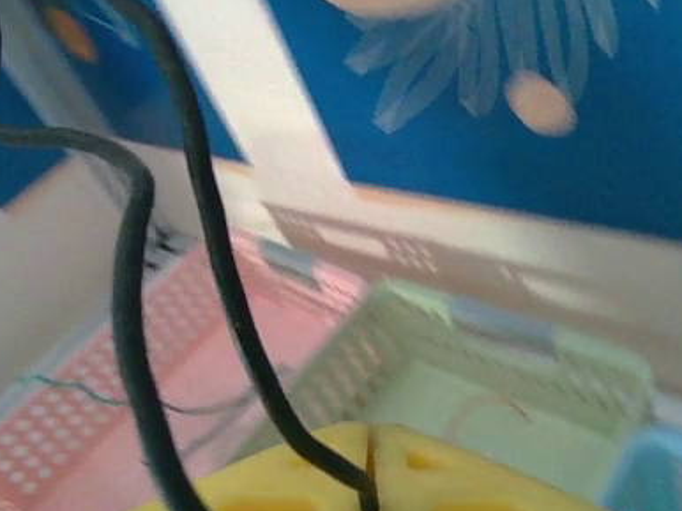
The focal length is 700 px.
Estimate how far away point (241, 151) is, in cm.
62.4
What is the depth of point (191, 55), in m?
0.56
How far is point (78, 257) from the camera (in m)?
0.82
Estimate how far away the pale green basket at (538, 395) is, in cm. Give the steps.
Physical size ≈ 20.7 cm
Edges: (326, 346), (641, 427)
Size in the image = √((641 − 326)² + (427 − 346)²) = 325 px
Depth = focal length × physical size ÷ size in the image = 700 × 20.7 ÷ 325 = 44.6 cm
